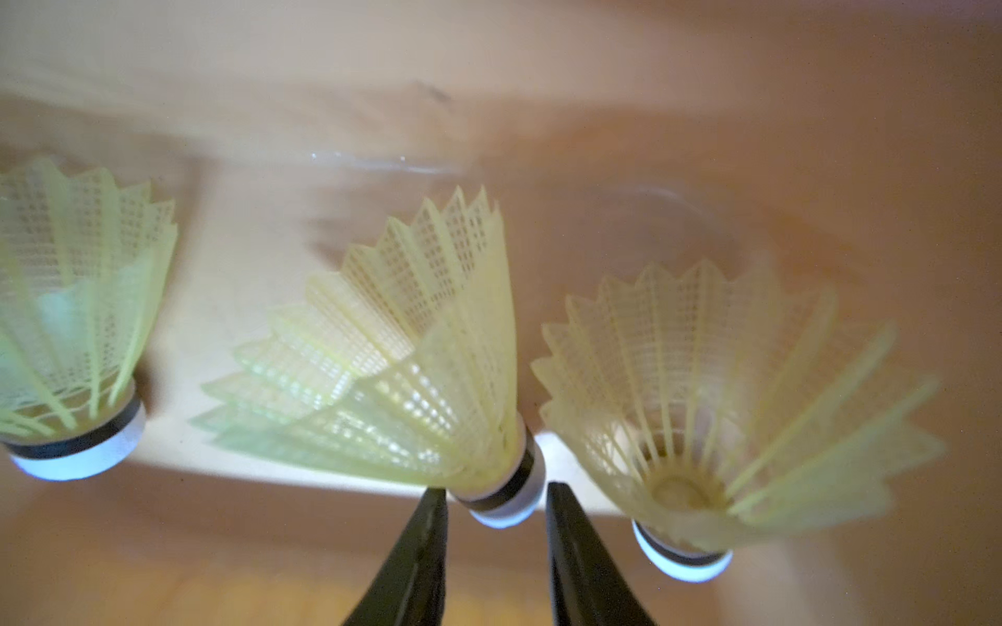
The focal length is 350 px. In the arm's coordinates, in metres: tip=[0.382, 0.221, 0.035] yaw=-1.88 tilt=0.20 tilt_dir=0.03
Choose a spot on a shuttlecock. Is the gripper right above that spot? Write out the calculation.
Shuttlecock: at (88, 240)
Spot straight below the gripper: (496, 506)
Offset right in the image ≈ -0.119 m
Offset up in the image ≈ 0.064 m
Image right, in the arm's axes = (cos(yaw), sin(yaw)) = (cos(-1.88), sin(-1.88)) = (-0.304, -0.953)
Image up, in the arm's axes = (-sin(yaw), cos(yaw)) = (0.953, -0.304)
Move = offset right × image right + offset up × image up = -0.119 × (-0.304, -0.953) + 0.064 × (0.953, -0.304) = (0.097, 0.094) m
New position = tip + move = (0.382, 0.221) + (0.097, 0.094) = (0.479, 0.315) m
Distance to move = √(0.097² + 0.094²) = 0.135 m
Lined up (within 0.02 m)? 0.135 ≥ 0.02, so no
